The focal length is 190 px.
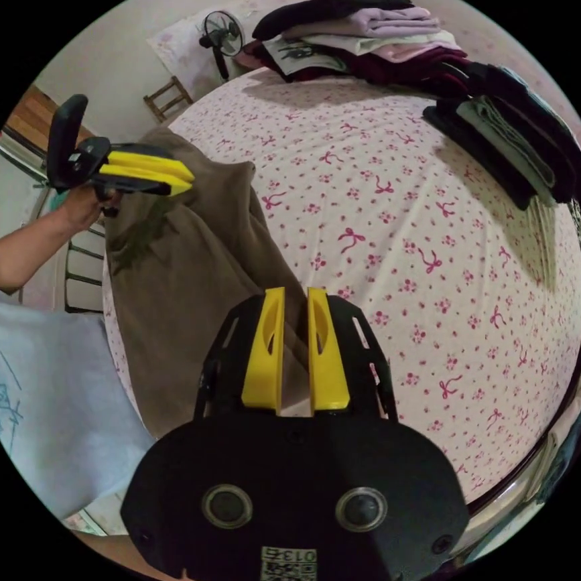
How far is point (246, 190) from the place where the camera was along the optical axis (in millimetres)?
200

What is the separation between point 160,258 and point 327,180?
0.811 ft

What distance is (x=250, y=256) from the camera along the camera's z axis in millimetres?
190

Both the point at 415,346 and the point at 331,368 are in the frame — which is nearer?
the point at 331,368

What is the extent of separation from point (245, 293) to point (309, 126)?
0.981 feet

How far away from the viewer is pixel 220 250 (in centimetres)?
19.7

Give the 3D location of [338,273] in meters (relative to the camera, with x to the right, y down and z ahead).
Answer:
(0.050, -0.018, 0.194)

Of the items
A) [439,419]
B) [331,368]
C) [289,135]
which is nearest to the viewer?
[331,368]

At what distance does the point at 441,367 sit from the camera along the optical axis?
0.496 ft

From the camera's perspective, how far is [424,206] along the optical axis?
0.610 feet

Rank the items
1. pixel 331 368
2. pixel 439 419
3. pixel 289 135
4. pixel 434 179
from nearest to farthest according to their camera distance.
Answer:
pixel 331 368, pixel 439 419, pixel 434 179, pixel 289 135

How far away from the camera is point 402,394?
156mm

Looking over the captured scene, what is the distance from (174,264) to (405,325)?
277 millimetres

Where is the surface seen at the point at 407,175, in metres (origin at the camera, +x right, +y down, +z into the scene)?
(0.158, -0.155, 0.197)

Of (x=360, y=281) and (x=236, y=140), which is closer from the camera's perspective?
(x=360, y=281)

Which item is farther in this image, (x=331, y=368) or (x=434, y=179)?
(x=434, y=179)

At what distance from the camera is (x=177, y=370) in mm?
195

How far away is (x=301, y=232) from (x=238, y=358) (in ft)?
0.559

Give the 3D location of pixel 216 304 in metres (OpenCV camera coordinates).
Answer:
(-0.079, 0.015, 0.192)

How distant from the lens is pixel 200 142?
304mm

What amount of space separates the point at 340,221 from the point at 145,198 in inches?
13.10

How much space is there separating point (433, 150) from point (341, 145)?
156mm

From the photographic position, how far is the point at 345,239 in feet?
0.654
